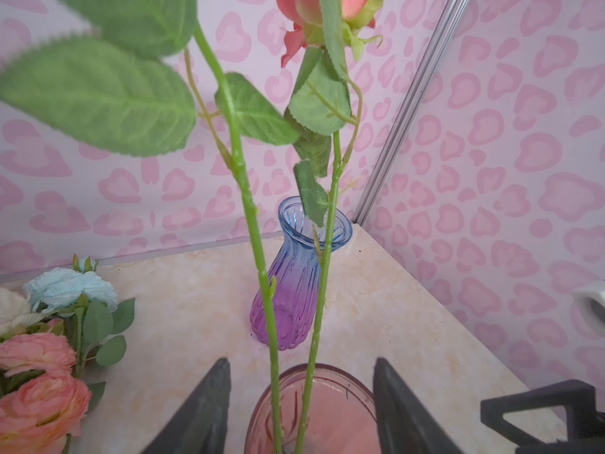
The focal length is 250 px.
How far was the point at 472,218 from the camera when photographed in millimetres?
608

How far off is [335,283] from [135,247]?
42.0 centimetres

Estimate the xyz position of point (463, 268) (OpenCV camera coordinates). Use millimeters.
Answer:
(399, 97, 636)

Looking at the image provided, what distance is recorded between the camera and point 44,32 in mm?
294

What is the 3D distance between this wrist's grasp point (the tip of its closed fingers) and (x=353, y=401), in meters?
0.11

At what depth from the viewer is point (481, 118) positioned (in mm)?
570

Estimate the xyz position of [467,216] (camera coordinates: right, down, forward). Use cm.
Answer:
(39.8, -2.2, 61.5)

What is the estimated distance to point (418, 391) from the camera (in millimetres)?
430

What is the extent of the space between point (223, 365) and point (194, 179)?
457mm

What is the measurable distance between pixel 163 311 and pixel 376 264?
1.635 ft

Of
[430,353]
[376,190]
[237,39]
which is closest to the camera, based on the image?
[237,39]

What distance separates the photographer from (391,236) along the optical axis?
788 millimetres

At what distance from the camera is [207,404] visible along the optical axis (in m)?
0.07

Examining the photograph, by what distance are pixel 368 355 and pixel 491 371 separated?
267 millimetres

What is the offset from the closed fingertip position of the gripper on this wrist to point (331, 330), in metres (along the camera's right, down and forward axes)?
(0.054, 0.130, 0.378)

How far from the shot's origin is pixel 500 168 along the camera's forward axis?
55.5 cm

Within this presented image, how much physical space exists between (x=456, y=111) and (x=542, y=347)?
0.51m

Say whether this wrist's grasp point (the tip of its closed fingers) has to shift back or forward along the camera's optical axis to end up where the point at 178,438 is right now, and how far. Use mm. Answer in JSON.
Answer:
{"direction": "back", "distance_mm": 34}

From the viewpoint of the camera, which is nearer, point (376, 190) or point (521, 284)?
point (521, 284)

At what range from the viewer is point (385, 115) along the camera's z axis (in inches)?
26.24

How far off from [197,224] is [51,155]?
24.6cm

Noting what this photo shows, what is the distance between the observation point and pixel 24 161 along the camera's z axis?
34.2 centimetres

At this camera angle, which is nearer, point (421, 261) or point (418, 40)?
point (418, 40)

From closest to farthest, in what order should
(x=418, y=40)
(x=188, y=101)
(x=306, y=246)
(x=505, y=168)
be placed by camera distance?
(x=188, y=101), (x=306, y=246), (x=505, y=168), (x=418, y=40)

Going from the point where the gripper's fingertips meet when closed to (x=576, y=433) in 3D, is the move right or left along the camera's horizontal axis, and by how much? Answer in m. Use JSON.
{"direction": "right", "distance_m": 0.205}

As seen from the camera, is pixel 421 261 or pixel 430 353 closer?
pixel 430 353

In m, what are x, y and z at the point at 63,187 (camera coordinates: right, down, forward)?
(-0.363, -0.057, 0.382)
